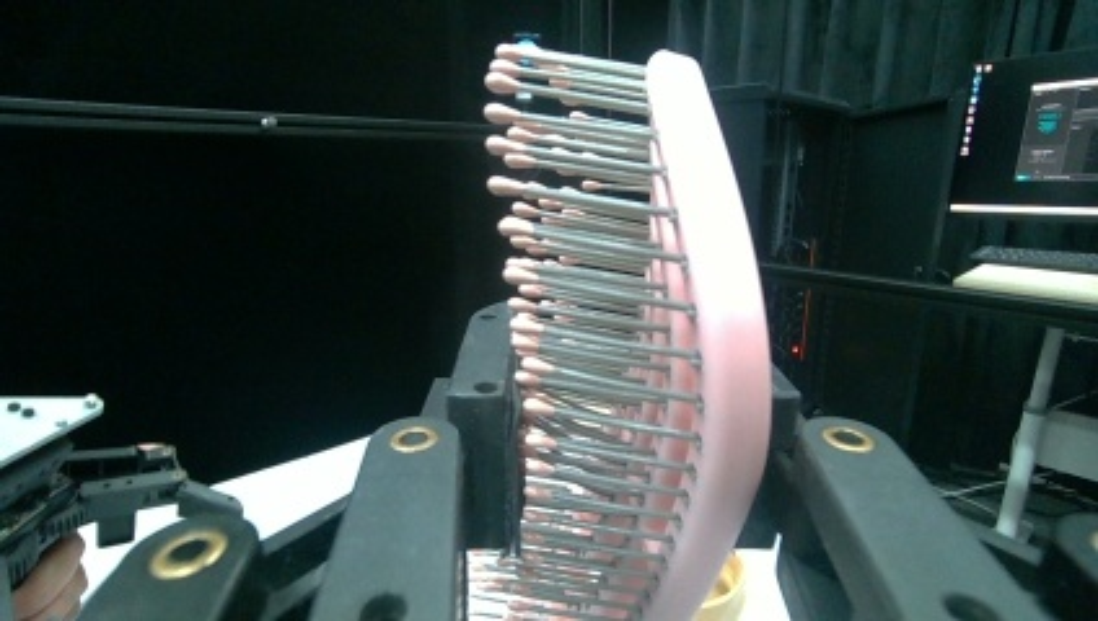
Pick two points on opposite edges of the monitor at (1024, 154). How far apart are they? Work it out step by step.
Actual span: about 34.5 cm
Opposite edges: (1024, 58), (1024, 216)
Span in pixels = 216 - 58 = 158 px
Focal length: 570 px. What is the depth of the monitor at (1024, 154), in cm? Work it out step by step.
Distance = focal length * actual span / span in pixels = 570 * 34.5 / 158 = 124.5 cm
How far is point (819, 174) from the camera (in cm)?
171.3
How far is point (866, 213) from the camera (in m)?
1.582
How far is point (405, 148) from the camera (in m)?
1.217
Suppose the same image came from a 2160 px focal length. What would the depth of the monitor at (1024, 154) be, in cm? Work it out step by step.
Distance = focal length * actual span / span in pixels = 2160 * 34.5 / 158 = 471.6 cm
